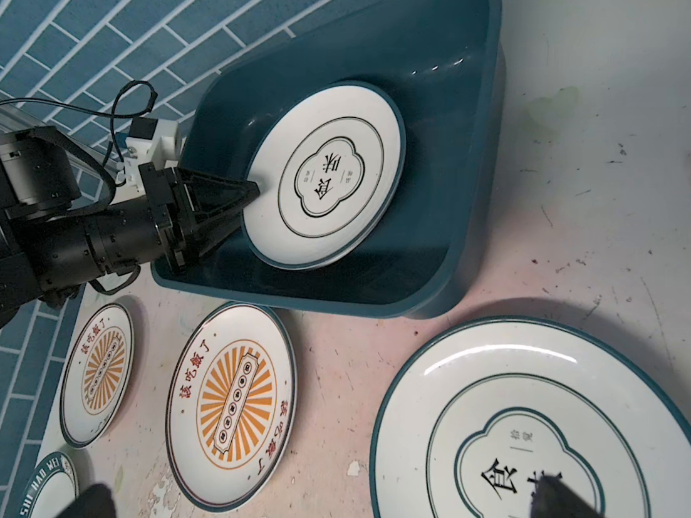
Point <302, 476> to point <213, 242>, how far in cm? Answer: 21.1 cm
Judge whether point <550, 1> lies more than 24 cm away from the camera. Yes or no? Answer: yes
Give the range difference of point <213, 242> relative to point <426, 461>. Measure in cm. Answer: 11.1 cm
distance from camera to point <190, 450> in cm? Answer: 41.5 cm
